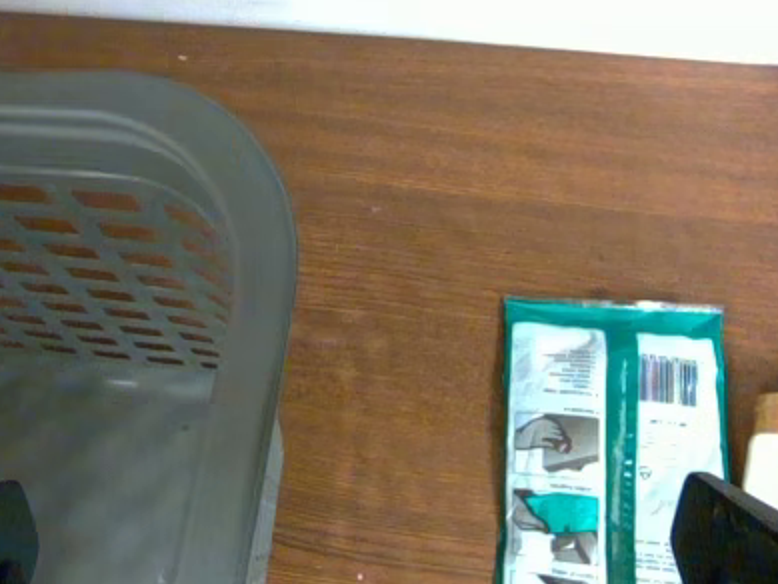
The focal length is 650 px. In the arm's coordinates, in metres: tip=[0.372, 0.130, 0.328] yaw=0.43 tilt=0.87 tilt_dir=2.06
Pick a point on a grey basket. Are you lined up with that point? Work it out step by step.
Grey basket: pixel (7, 235)
Going straight down, the gripper lands at: (392, 554)
Gap right in the picture ≈ -0.156 m
Gap up in the picture ≈ 0.120 m
Picture right, in the arm's axes = (cos(yaw), sin(yaw)) = (cos(0.43), sin(0.43)) = (0.909, 0.417)
Picture up, in the arm's axes = (-sin(yaw), cos(yaw)) = (-0.417, 0.909)
Move = gap right × picture right + gap up × picture up = -0.156 × (0.909, 0.417) + 0.120 × (-0.417, 0.909) = (-0.192, 0.044) m
Goal = tip + move = (0.372, 0.130) + (-0.192, 0.044) = (0.180, 0.174) m
Length of the move = √((-0.192)² + 0.044²) = 0.197 m
Lined up (within 0.02 m)? 0.197 ≥ 0.02, so no
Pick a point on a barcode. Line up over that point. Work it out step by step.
Barcode: pixel (669, 375)
Going straight down, the gripper lands at: (392, 554)
Gap right in the picture ≈ 0.180 m
Gap up in the picture ≈ 0.108 m
Picture right, in the arm's axes = (cos(yaw), sin(yaw)) = (cos(0.43), sin(0.43)) = (0.909, 0.417)
Picture up, in the arm's axes = (-sin(yaw), cos(yaw)) = (-0.417, 0.909)
Move = gap right × picture right + gap up × picture up = 0.180 × (0.909, 0.417) + 0.108 × (-0.417, 0.909) = (0.119, 0.173) m
Goal = tip + move = (0.372, 0.130) + (0.119, 0.173) = (0.491, 0.303) m
Length of the move = √(0.119² + 0.173²) = 0.210 m
Lined up already (within 0.02 m)? 0.210 ≥ 0.02, so no
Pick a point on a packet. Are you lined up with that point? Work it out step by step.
Packet: pixel (617, 365)
Going straight down, the gripper lands at: (392, 554)
Gap right in the picture ≈ 0.149 m
Gap up in the picture ≈ 0.116 m
Picture right, in the arm's axes = (cos(yaw), sin(yaw)) = (cos(0.43), sin(0.43)) = (0.909, 0.417)
Picture up, in the arm's axes = (-sin(yaw), cos(yaw)) = (-0.417, 0.909)
Move = gap right × picture right + gap up × picture up = 0.149 × (0.909, 0.417) + 0.116 × (-0.417, 0.909) = (0.087, 0.168) m
Goal = tip + move = (0.372, 0.130) + (0.087, 0.168) = (0.459, 0.298) m
Length of the move = √(0.087² + 0.168²) = 0.189 m
Lined up (within 0.02 m)? 0.189 ≥ 0.02, so no
